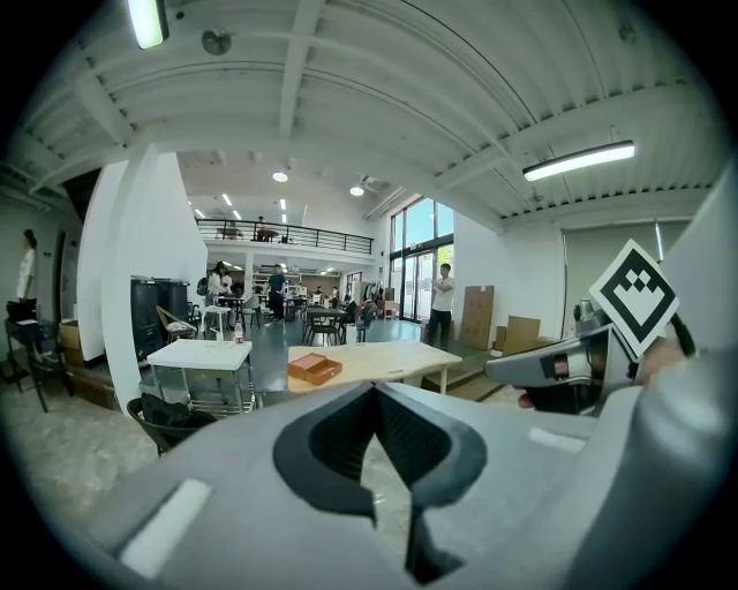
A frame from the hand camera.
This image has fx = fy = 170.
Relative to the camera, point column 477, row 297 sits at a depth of 3.16m.
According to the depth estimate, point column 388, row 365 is 1.22m from the camera.
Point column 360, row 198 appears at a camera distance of 6.69m.
